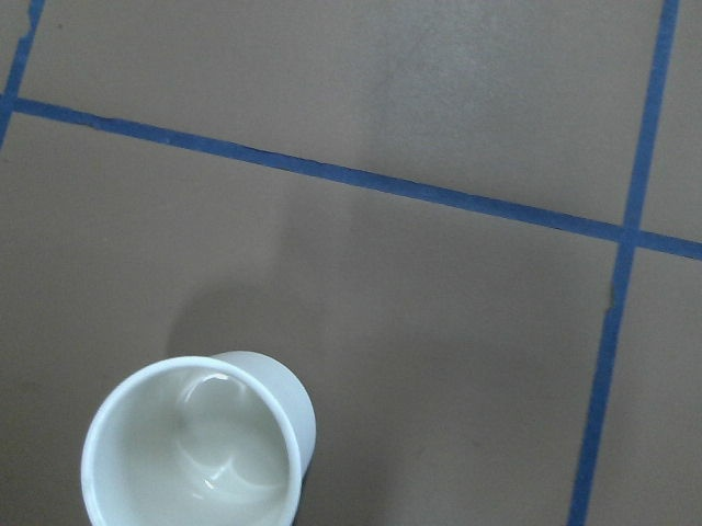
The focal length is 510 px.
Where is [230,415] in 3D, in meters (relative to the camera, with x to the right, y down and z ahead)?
(-0.070, 0.089, 0.291)

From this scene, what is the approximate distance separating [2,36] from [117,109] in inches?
3.79

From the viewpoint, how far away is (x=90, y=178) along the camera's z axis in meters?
0.318

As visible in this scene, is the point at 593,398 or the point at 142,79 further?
the point at 142,79

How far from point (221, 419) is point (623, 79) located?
31.2 cm

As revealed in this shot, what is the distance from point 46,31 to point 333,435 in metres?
0.318

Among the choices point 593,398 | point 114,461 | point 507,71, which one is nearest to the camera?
point 114,461

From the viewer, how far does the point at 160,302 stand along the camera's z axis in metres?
0.308

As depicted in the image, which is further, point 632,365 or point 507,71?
point 507,71

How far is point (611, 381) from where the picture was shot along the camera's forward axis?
0.290m

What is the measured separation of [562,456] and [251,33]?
317mm

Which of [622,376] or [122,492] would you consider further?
[622,376]

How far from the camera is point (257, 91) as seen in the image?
318 millimetres

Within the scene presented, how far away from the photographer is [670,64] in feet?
1.001

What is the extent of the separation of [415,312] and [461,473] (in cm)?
9.5

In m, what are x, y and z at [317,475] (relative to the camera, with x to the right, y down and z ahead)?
(-0.020, 0.124, 0.294)

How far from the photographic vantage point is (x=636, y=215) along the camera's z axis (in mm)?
297

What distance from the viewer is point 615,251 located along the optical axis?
0.296m

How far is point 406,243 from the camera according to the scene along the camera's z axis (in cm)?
30.4

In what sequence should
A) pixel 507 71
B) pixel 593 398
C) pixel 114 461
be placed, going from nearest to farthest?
pixel 114 461, pixel 593 398, pixel 507 71

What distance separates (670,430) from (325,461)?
0.647ft

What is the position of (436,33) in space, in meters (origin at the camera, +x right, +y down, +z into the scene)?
(0.052, -0.142, 0.316)

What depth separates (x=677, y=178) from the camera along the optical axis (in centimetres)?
29.8
